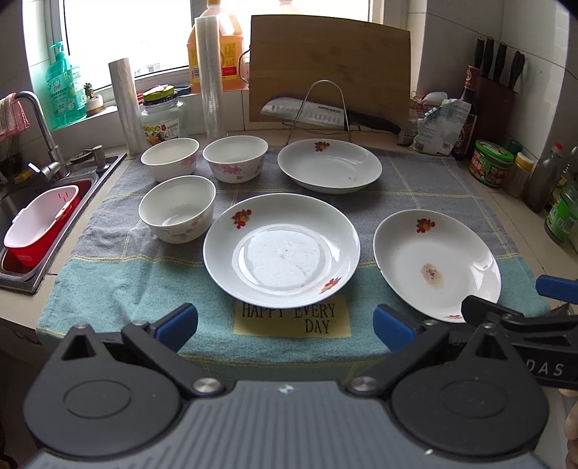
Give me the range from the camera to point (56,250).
about 0.329 meters
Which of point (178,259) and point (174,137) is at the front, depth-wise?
point (178,259)
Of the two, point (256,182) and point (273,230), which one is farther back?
point (256,182)
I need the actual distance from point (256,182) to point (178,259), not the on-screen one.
about 0.195 meters
